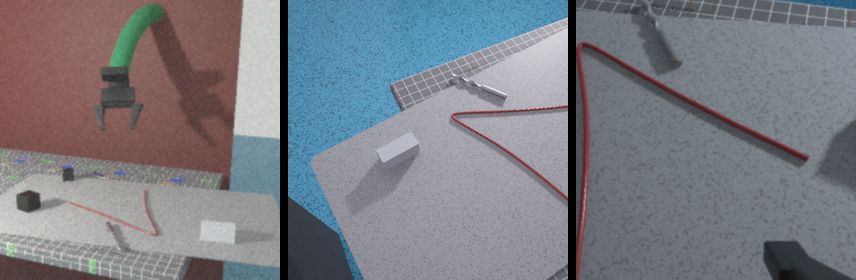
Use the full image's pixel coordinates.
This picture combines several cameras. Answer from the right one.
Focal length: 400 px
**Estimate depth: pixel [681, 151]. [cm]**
32.8 centimeters

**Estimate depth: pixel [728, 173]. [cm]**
31.8 centimeters

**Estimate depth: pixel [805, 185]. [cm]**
31.4 centimeters

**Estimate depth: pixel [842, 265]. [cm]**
28.0 centimeters

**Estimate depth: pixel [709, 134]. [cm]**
33.9 centimeters

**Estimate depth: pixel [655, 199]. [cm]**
30.3 centimeters

